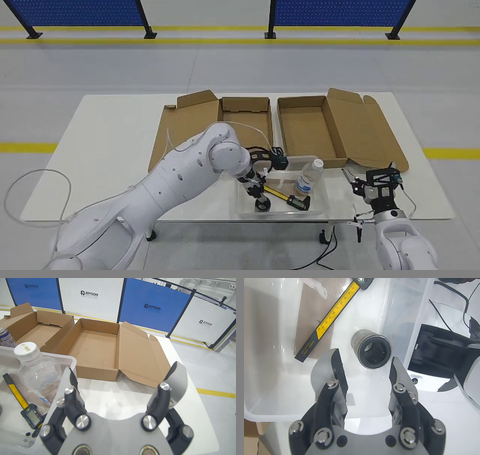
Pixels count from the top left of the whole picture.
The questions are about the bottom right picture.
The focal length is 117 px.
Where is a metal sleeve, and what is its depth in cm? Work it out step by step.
Pixel: (371, 349)
Endpoints: (356, 356), (386, 339)
Size in the image = sqrt((386 - 356)^2 + (356 - 339)^2) = 34 px
Real size ≈ 4.8 cm
Depth = focal length * real size / size in the image = 117 * 4.8 / 34 = 16.5 cm
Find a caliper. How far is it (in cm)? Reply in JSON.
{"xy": [339, 305], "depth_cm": 18.7}
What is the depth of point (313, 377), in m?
0.108
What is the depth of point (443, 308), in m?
0.668
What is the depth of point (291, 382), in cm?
21.8
